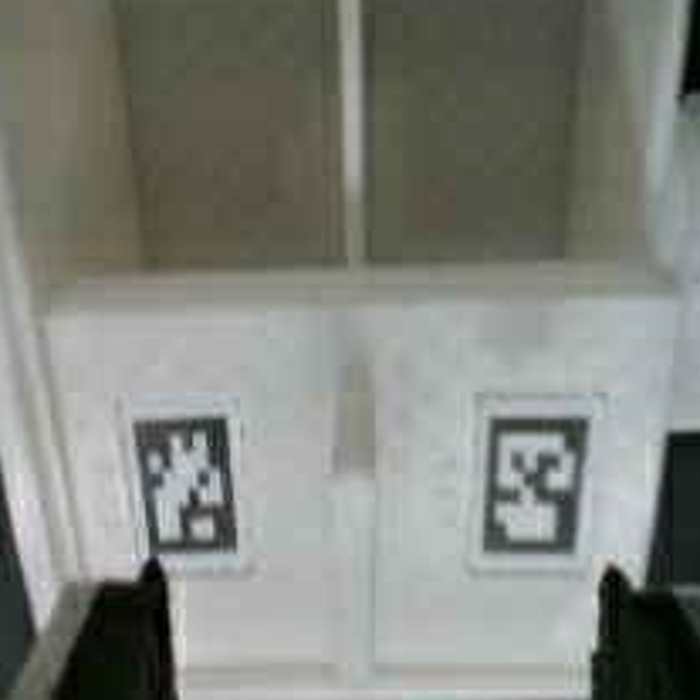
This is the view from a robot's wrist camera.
What's nearer the camera in this picture, the spot at x=322, y=103 or the spot at x=421, y=370?
spot at x=421, y=370
Identify the one closer to the camera: the spot at x=157, y=106 or the spot at x=664, y=559.
spot at x=157, y=106
In this image, is the spot at x=72, y=404 over 18 cm away from the camera? (Y/N)
N.
Which is more close to camera, the spot at x=390, y=596 or the spot at x=218, y=204?
spot at x=390, y=596
What is the distance between the spot at x=72, y=404 and the spot at x=664, y=559, measured point to point, in cm? Leave out the unit.
18.5
